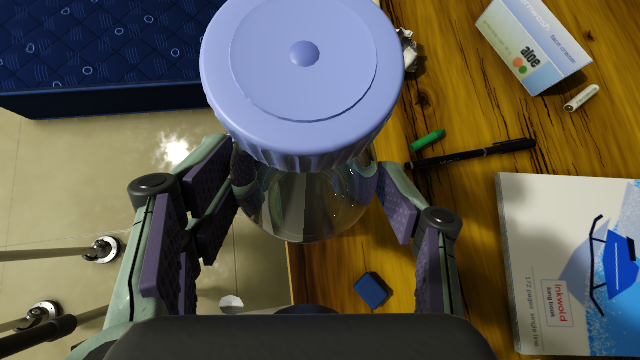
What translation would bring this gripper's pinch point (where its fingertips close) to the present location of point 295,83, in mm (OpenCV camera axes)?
(3, -19, -92)

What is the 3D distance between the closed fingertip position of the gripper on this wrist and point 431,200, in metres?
0.170

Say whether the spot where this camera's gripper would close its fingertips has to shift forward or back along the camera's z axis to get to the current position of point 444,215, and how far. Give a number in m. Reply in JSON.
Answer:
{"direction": "back", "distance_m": 0.035}

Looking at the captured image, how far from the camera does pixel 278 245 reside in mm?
968

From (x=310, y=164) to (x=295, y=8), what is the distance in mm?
27

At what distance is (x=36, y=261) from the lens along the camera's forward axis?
2.987 ft

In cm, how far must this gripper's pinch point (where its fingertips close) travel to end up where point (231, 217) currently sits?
4.4

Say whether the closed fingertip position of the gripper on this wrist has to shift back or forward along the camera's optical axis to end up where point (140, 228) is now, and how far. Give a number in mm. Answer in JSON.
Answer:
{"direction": "back", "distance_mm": 66}

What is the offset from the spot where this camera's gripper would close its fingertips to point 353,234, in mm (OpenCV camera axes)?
(39, 49, 110)

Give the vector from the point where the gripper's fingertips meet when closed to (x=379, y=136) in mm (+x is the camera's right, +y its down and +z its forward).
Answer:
(69, -49, 133)

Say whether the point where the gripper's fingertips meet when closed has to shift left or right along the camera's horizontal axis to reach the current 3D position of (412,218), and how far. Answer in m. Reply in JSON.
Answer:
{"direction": "right", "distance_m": 0.044}

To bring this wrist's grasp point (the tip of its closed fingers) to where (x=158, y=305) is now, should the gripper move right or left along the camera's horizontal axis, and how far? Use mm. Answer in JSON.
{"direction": "left", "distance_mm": 27}

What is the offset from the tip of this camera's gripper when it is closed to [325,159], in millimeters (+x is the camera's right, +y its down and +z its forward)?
(8, -7, -89)

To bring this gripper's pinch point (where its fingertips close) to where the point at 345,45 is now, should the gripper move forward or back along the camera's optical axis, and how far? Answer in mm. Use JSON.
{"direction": "back", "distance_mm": 90}

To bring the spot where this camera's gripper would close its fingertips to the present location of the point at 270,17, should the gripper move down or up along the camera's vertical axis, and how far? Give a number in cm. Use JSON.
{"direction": "up", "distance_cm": 3.1}

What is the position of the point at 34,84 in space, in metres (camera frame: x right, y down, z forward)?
(-0.955, -0.319, 0.852)

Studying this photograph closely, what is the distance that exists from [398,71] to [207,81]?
0.031m

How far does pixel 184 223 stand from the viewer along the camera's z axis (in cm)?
9.4

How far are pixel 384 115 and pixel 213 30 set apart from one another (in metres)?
0.031

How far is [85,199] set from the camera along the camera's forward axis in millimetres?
966
